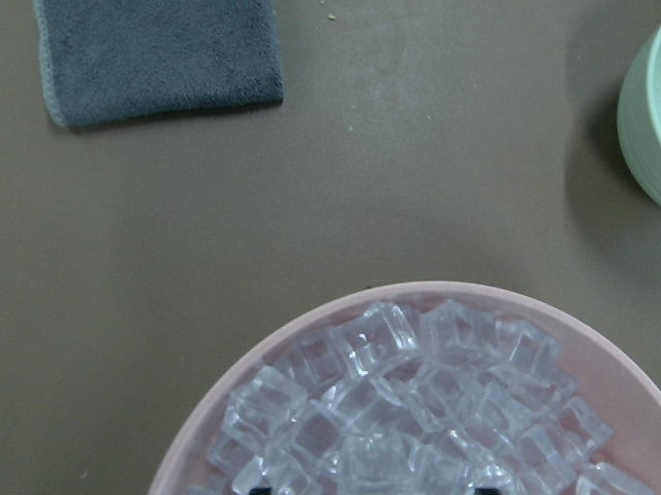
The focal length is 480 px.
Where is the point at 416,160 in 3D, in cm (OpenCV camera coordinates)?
(4.9, -4.9, 27.4)

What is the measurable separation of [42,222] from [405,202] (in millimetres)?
194

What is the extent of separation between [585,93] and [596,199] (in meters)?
0.066

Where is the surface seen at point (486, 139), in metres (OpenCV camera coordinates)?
(0.091, -0.062, 0.279)

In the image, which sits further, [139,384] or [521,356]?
[139,384]

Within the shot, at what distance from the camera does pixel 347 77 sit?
0.276 meters

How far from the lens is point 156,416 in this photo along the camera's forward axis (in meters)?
0.244

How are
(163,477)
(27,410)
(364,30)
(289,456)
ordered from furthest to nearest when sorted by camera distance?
(364,30), (27,410), (289,456), (163,477)

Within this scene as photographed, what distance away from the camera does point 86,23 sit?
25.5 cm

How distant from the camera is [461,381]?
189 mm

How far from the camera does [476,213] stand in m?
0.273

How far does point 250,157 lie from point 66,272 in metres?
0.113

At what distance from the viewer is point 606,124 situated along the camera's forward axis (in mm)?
287

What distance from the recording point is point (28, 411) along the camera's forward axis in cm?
23.8

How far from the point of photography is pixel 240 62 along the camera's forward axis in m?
0.259

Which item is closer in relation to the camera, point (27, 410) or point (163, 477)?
point (163, 477)

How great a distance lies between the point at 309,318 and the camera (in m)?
0.160

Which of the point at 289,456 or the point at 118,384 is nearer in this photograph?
the point at 289,456

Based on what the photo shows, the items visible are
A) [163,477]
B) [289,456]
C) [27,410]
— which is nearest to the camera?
[163,477]

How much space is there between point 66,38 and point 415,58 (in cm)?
19.2

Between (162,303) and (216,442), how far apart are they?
10.0 centimetres

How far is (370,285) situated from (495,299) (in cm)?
9.9

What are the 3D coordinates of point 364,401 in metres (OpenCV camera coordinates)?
(0.013, 0.061, 0.186)
